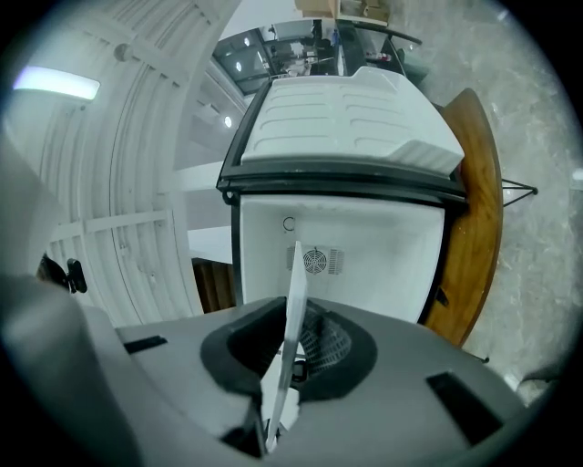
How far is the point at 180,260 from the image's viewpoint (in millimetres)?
1507

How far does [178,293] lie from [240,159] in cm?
226.5

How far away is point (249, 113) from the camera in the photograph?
9.11 inches

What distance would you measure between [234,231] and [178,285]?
2051 millimetres

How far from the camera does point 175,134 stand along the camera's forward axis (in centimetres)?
114.0

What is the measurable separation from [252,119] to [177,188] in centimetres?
159.5

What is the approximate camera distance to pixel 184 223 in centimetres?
153.4

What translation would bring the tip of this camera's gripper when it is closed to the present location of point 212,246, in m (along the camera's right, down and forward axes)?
(-1.122, 0.153, 1.753)

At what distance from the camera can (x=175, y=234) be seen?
141.1 cm

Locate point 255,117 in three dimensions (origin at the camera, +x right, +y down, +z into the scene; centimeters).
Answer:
(-7.4, -24.9, 24.2)

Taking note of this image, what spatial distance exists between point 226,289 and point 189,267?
3.249 ft

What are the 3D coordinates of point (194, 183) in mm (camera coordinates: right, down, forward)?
(-977, -501, 1206)

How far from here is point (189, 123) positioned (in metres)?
1.27

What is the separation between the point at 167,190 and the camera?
1.29 meters

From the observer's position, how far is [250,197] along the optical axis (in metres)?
0.23

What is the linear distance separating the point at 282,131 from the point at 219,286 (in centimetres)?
270.7

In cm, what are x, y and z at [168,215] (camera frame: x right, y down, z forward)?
(-143.7, -20.0, 131.0)

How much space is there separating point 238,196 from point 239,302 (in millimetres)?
224

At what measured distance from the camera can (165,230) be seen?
1367 mm
